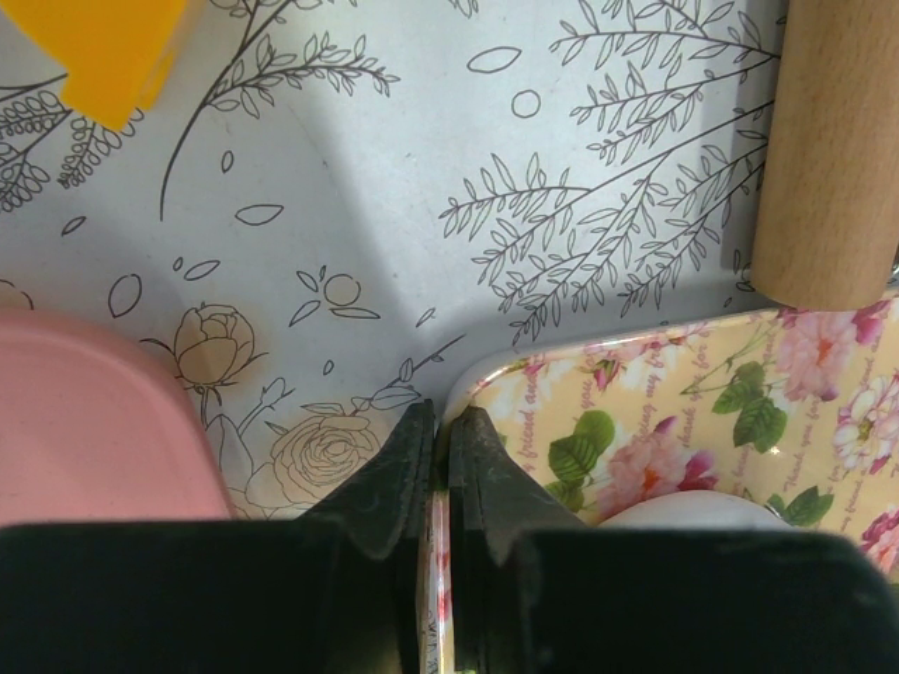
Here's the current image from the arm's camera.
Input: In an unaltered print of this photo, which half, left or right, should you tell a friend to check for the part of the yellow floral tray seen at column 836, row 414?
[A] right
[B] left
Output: [A]
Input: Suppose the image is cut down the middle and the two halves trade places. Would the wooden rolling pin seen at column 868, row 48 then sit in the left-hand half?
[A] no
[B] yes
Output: [B]
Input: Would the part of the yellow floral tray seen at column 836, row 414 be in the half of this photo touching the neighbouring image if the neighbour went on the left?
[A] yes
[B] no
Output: [B]
